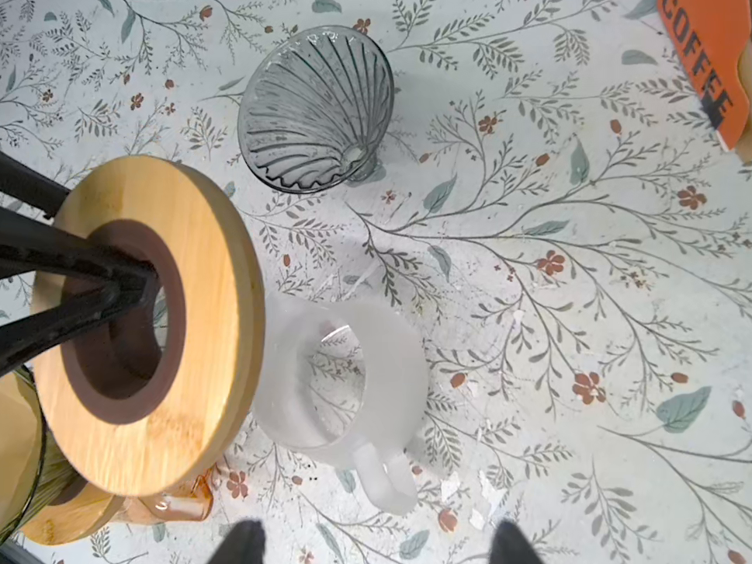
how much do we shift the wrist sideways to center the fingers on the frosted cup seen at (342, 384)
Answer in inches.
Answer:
0.8 inches left.
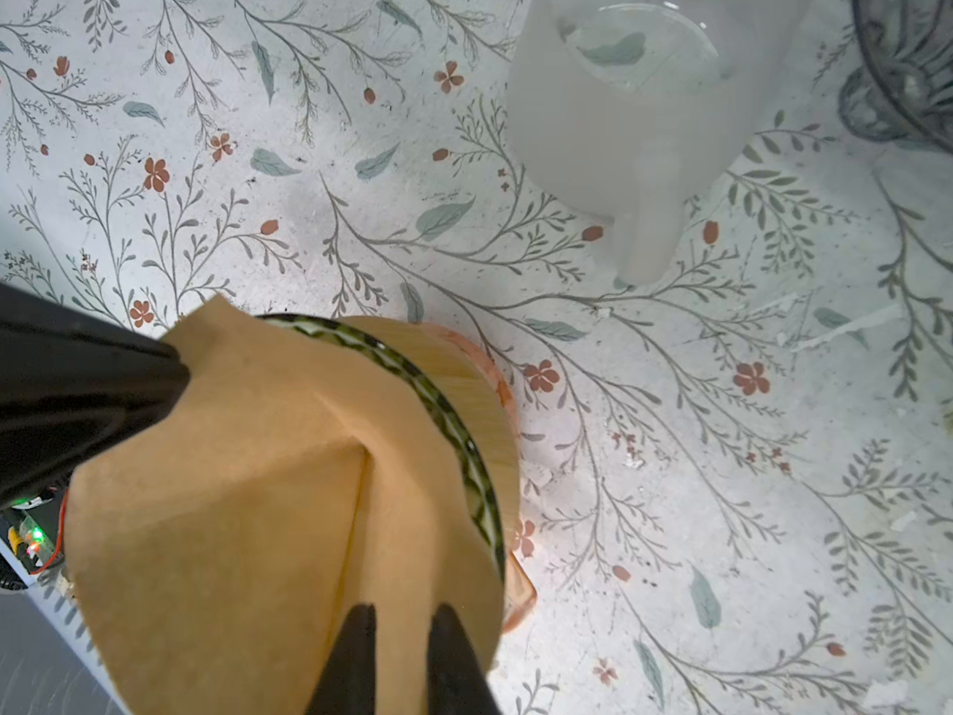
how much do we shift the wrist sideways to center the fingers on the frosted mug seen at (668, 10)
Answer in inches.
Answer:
4.8 inches right.
